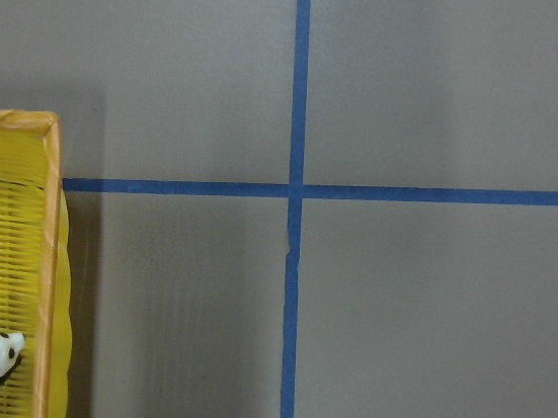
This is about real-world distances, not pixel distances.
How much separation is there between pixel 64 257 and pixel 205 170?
11.4cm

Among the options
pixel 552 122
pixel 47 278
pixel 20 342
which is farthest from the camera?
pixel 552 122

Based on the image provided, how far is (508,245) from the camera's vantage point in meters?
0.33

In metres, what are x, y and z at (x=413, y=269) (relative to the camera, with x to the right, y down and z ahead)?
(0.097, 0.044, 0.337)

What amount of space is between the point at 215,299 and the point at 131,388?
9.1 centimetres

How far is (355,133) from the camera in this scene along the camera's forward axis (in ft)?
1.12

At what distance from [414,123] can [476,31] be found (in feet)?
0.26

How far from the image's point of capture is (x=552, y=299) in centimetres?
33.0

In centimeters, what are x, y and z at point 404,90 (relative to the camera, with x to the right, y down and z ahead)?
(9.1, -8.6, 34.2)

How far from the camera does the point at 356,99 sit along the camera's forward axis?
344 millimetres

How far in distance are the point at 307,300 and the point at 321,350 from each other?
3.8 centimetres

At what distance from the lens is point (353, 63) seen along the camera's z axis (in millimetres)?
345

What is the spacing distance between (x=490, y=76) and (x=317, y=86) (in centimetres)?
12.4

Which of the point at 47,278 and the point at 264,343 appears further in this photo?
the point at 264,343

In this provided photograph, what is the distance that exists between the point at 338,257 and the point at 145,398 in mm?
176

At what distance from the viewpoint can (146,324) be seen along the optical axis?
1.131ft

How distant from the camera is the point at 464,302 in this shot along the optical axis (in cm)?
33.3

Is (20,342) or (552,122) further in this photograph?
(552,122)

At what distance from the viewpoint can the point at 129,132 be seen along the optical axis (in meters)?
0.35

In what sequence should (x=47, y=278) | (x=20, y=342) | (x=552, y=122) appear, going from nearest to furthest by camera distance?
(x=47, y=278)
(x=20, y=342)
(x=552, y=122)

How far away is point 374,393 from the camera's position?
1.098ft

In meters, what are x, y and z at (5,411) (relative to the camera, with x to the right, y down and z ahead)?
(-0.202, 0.149, 0.341)
